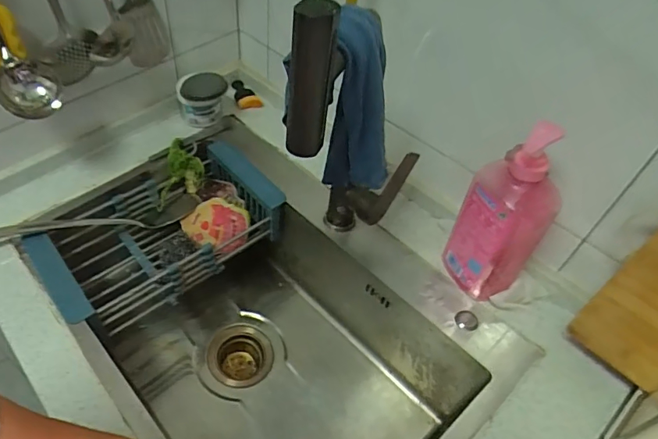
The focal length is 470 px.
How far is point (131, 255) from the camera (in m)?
0.742
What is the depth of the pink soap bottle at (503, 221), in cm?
58.6
